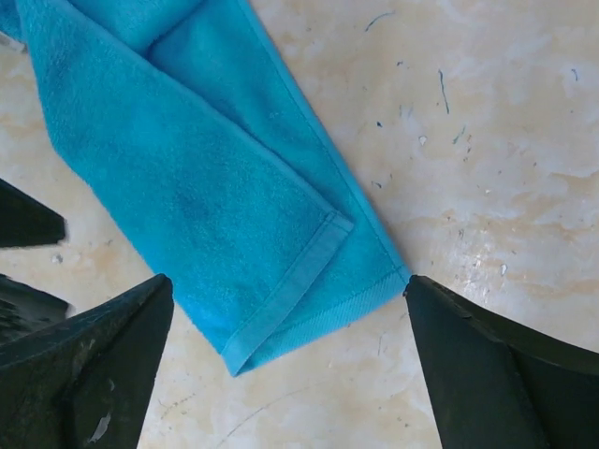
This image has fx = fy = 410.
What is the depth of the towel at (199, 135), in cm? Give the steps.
Actual size ≈ 14.2 cm
Endpoints: (99, 199), (291, 78)
Size in the image = sqrt((291 - 99)^2 + (199 - 78)^2) = 227 px
Distance = focal length * actual size / size in the image = 410 * 14.2 / 227 = 25.6 cm
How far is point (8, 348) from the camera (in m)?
0.081
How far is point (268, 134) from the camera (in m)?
0.239
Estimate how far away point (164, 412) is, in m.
0.271
